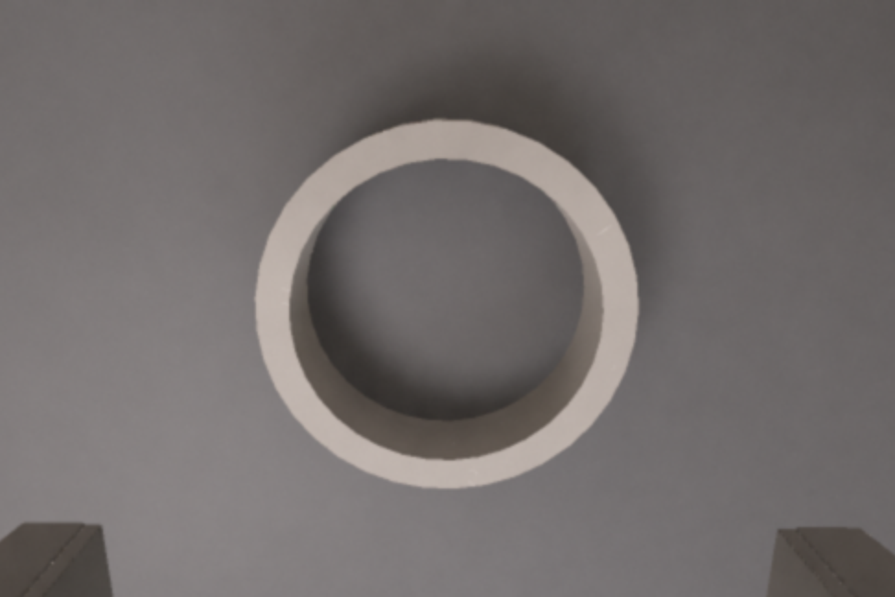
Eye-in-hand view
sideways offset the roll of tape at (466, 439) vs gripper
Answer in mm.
9 mm right
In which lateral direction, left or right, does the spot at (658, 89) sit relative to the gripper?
Right
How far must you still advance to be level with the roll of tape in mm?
92 mm
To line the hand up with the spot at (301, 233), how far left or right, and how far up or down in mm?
32 mm left, then 33 mm up
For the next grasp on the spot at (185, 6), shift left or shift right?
Left
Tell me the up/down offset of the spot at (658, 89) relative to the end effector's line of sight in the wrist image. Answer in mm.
66 mm up
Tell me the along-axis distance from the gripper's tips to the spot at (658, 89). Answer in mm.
103 mm
